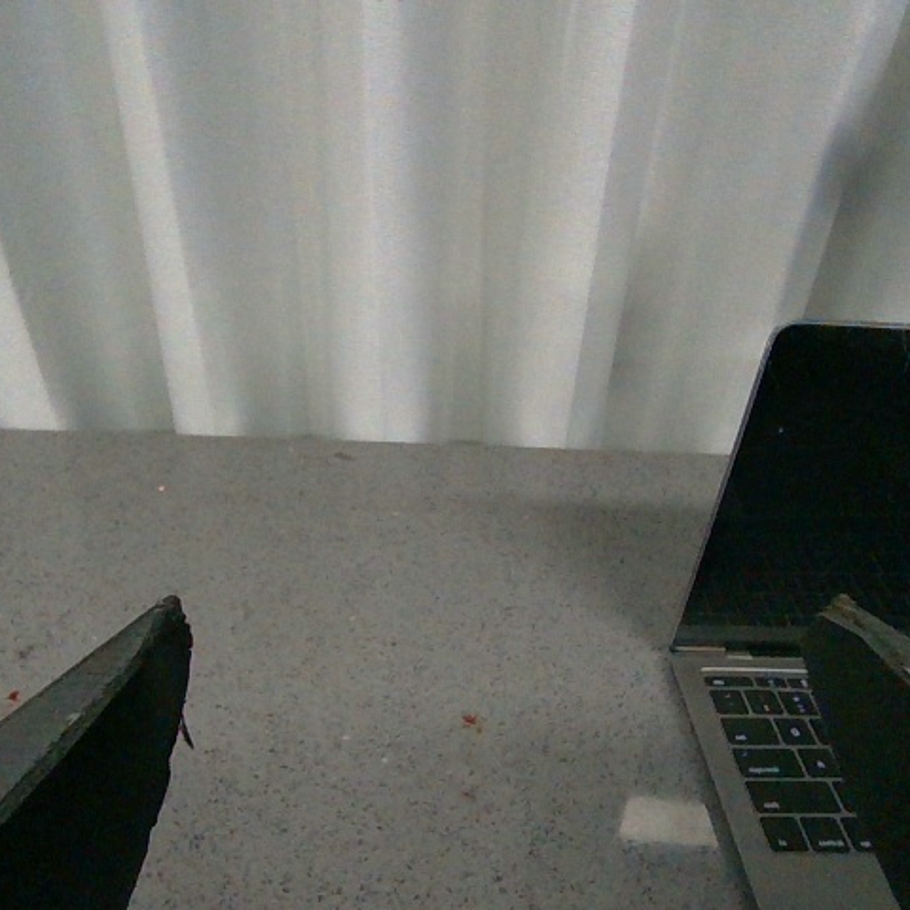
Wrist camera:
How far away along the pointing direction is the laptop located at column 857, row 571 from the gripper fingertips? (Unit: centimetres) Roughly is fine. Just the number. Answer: 23
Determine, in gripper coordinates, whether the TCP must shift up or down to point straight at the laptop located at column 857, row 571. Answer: down
